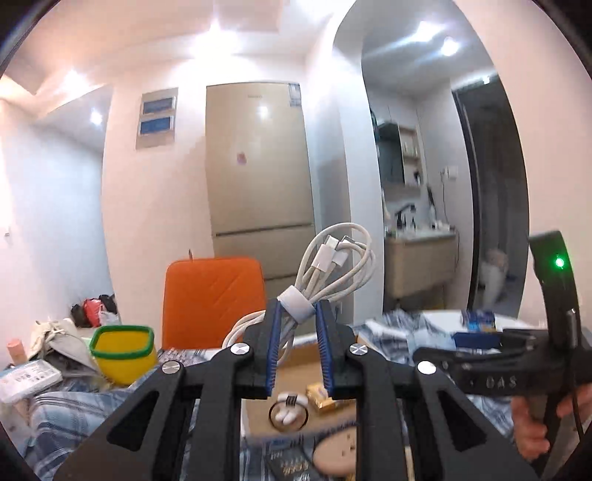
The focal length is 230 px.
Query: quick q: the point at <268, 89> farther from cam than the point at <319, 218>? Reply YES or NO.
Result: NO.
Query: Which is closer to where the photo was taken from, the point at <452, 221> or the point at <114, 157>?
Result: point at <114, 157>
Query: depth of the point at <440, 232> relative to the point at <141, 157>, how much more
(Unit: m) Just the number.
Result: 0.30
